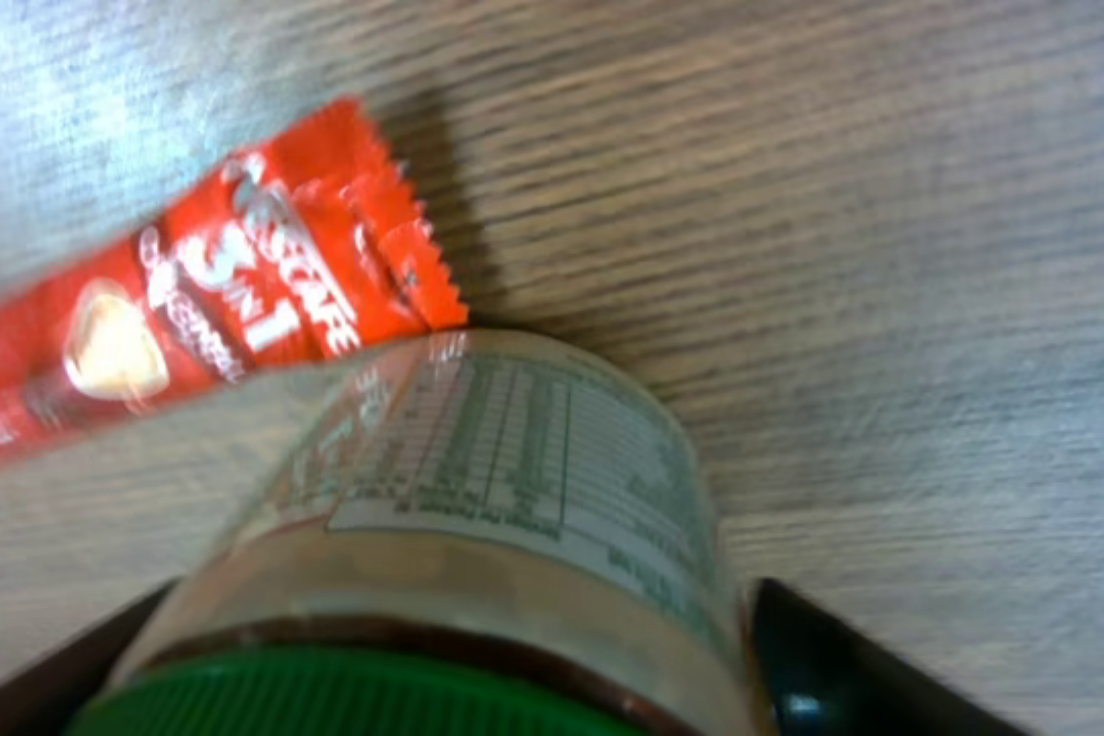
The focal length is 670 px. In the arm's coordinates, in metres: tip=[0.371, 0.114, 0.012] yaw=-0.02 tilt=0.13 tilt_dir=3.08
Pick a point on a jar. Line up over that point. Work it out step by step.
Jar: at (485, 510)
Going straight down, the gripper lands at: (497, 501)
Offset right in the picture ≈ 0.003 m
Offset up in the picture ≈ 0.031 m
Picture right, in the arm's axes = (cos(yaw), sin(yaw)) = (cos(-0.02), sin(-0.02)) = (1.000, -0.020)
Picture up, in the arm's axes = (-sin(yaw), cos(yaw)) = (0.020, 1.000)
Move = offset right × picture right + offset up × picture up = 0.003 × (1.000, -0.020) + 0.031 × (0.020, 1.000) = (0.004, 0.031) m
Target = tip + move = (0.371, 0.114) + (0.004, 0.031) = (0.375, 0.145) m
Length of the move = √(0.004² + 0.031²) = 0.031 m
Lined up to begin with (within 0.02 m)? 0.031 ≥ 0.02, so no
